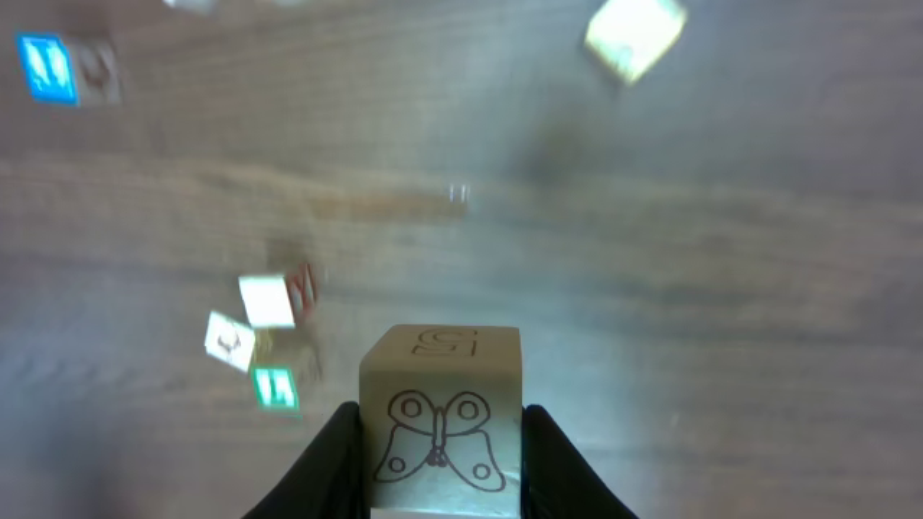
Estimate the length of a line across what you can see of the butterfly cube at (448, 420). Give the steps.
Actual size ≈ 2.9 cm
Edge pixels: (362, 419), (519, 422)
Size in pixels = √((519 - 362)² + (422 - 419)²) = 157 px
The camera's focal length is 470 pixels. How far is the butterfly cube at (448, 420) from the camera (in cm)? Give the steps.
Distance from the camera = focal length × actual size / size in pixels = 470 × 2.9 / 157 = 8.7 cm
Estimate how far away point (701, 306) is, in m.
0.25
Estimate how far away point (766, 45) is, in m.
0.21
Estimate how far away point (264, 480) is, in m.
0.37
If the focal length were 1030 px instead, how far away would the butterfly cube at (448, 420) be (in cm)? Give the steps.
Distance from the camera = focal length × actual size / size in pixels = 1030 × 2.9 / 157 = 19.0 cm
